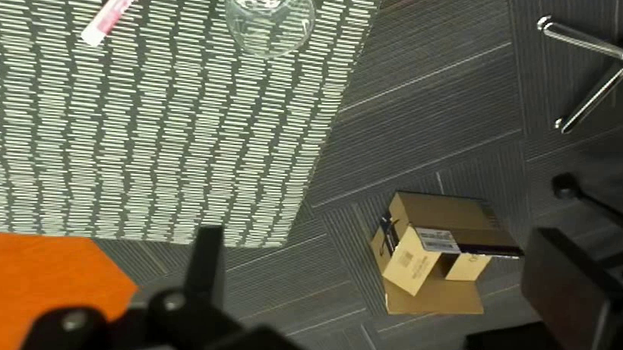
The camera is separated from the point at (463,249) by 5.0 ft.
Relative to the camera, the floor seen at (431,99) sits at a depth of 4.8 ft.
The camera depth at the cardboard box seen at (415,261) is 5.1 ft.
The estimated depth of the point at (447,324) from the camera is 7.1 ft.
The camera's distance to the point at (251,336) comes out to 0.3 ft.
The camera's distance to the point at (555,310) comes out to 0.5 ft.
